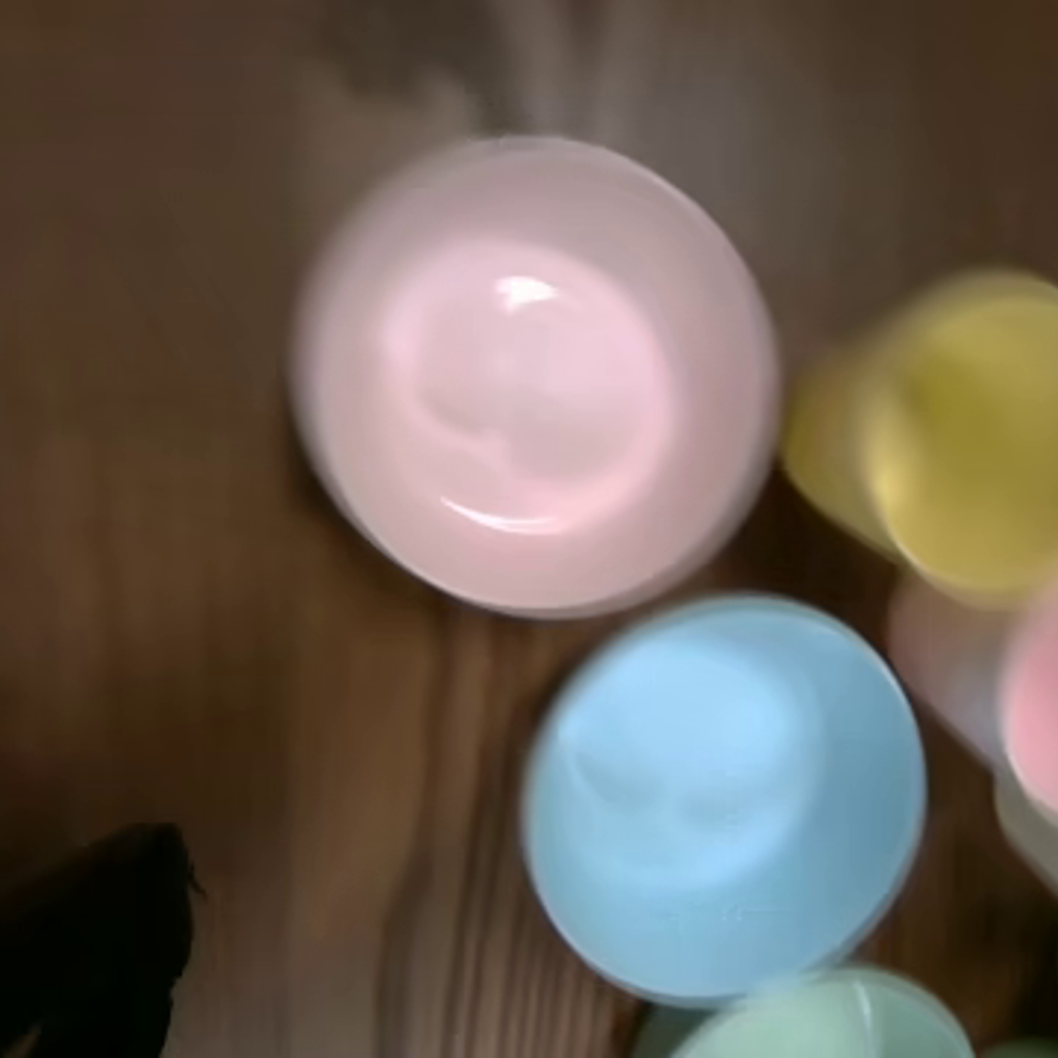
From the image, the width of the blue bowl is estimated at 12 centimeters.
From the image, the width of the pink cup located at (539,351) is estimated at 15 centimeters.
Measured from the camera, the blue bowl is 32 centimeters away.
The yellow cup located at (962,436) has a depth from the camera of 27 centimeters.
